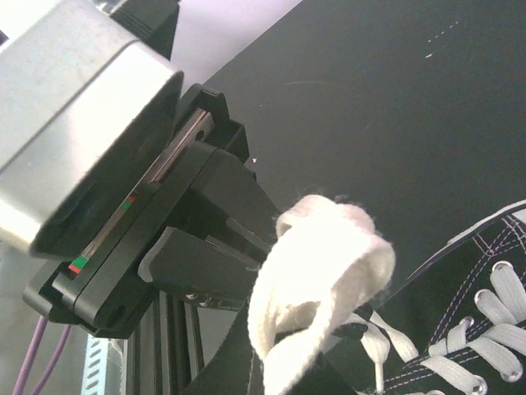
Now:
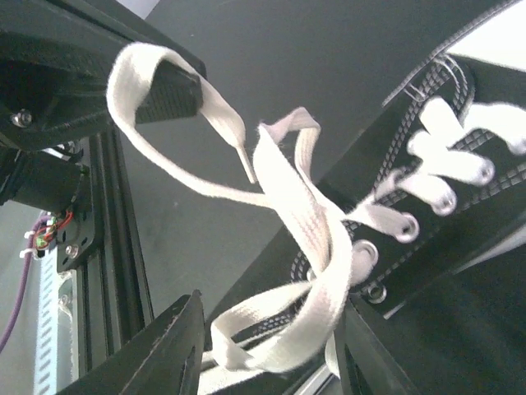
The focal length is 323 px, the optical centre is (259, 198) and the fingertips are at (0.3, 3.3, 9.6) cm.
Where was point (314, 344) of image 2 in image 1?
out of view
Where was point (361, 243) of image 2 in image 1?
[434, 392]
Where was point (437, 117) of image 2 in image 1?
[507, 284]
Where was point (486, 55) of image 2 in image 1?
out of view
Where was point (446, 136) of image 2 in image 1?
[516, 309]
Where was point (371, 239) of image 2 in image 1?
[443, 390]
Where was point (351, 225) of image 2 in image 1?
[425, 371]
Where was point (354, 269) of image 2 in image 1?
out of view
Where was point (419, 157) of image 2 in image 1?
[489, 319]
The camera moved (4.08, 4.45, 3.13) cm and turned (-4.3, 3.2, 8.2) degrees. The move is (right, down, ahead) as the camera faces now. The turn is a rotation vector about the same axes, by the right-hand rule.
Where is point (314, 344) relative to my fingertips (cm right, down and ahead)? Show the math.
Match in image 1: out of view, so can't triangulate
Depth by eye: about 8.9 cm
Right of the camera = (x - centre x) * depth / focal length = (314 - 259) * 8.9 / 323 = 1.5 cm
Down from the camera = (y - centre y) * depth / focal length = (344 - 198) * 8.9 / 323 = 4.0 cm
From the fingertips = (right, down, depth) - fingertips = (1.5, 4.0, 8.9) - (0.3, 3.3, 9.6) = (1.2, 0.7, -0.7) cm
Between the fingers? yes
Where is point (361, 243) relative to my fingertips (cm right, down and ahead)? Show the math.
Match in image 1: (434, 392)
Lens distortion: small
With the camera's turn undone = (434, 392) rotated by (4.3, -3.2, -8.2) degrees = (428, 332)
Parallax in y = 332 - 243 = 89 px
Pixels from centre = 332 - 198 = 134 px
Depth = (focal length * move down - pixels from centre * move ahead) / parallax = (323 * 4.45 - 134 * 3.13) / 89 = (1437.35 - 419.42) / 89 = 1017.93 / 89 = 11.4 cm
Right of the camera = (x - centre x) * depth / focal length = (361 - 259) * 11.4 / 323 = 3.6 cm
Down from the camera = (y - centre y) * depth / focal length = (243 - 198) * 11.4 / 323 = 1.6 cm
From the fingertips = (right, down, depth) - fingertips = (3.6, 1.6, 11.4) - (0.3, 3.3, 9.6) = (3.3, -1.7, 1.8) cm
Between the fingers? no
